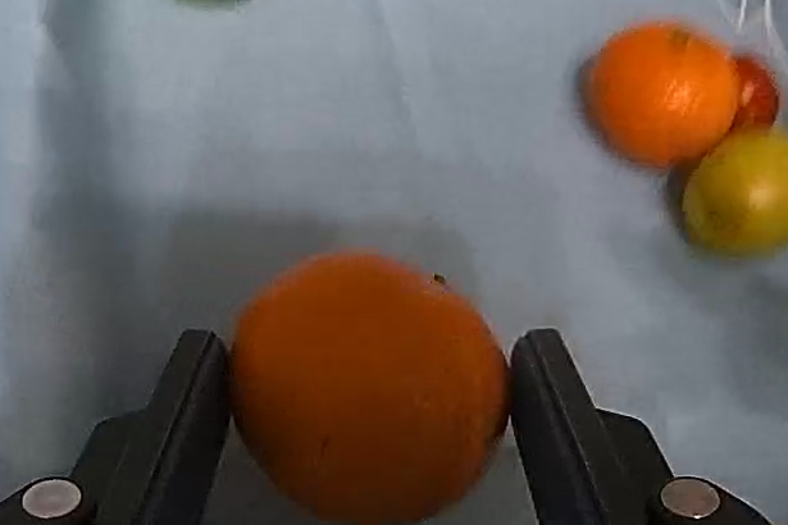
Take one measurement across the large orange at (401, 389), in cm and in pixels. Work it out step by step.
Real size: about 3.8 cm
Edges: (232, 389), (506, 389)
Size in pixels = 506 - 232 = 274 px
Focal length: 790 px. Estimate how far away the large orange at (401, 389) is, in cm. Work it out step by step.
Depth = focal length * real size / size in pixels = 790 * 3.8 / 274 = 11.0 cm
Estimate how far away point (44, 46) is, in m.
0.15
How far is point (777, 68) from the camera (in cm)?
26.2
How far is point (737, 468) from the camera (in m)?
0.16
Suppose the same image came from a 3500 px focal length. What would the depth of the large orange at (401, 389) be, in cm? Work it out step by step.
Depth = focal length * real size / size in pixels = 3500 * 3.8 / 274 = 48.5 cm
